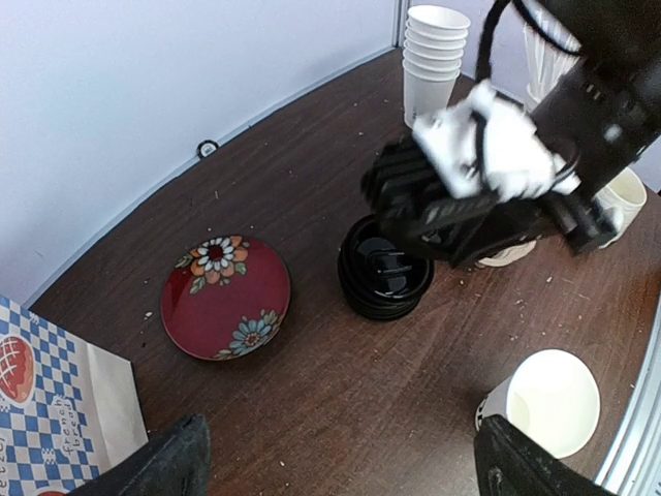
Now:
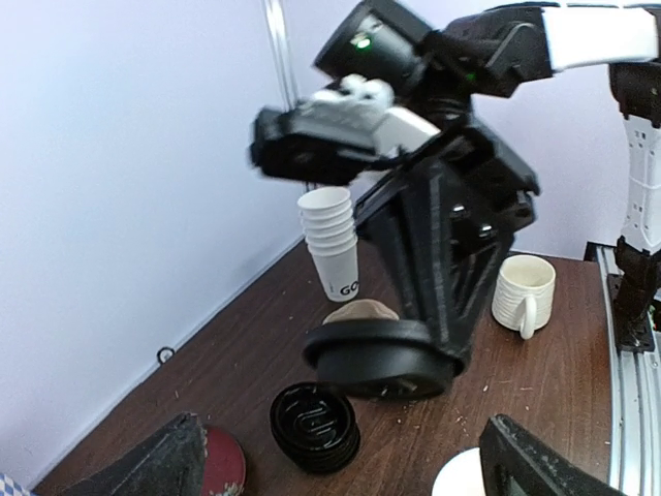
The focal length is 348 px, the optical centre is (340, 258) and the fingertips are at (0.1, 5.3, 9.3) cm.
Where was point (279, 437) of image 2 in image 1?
[348, 270]
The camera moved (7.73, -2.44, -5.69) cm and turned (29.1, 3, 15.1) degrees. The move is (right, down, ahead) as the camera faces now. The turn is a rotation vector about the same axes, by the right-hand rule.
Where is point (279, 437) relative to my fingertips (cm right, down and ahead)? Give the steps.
Same point in image 1: (348, 270)
Lens distortion: too large to triangulate
Estimated depth ~ 31.1 cm
Right of the camera ~ -6.0 cm
Down from the camera ~ 17.8 cm
From the fingertips = (right, down, depth) - fingertips = (-6.0, 17.8, 31.1) - (0.1, 5.3, 9.3) = (-6.1, 12.5, 21.8) cm
Between the fingers? no
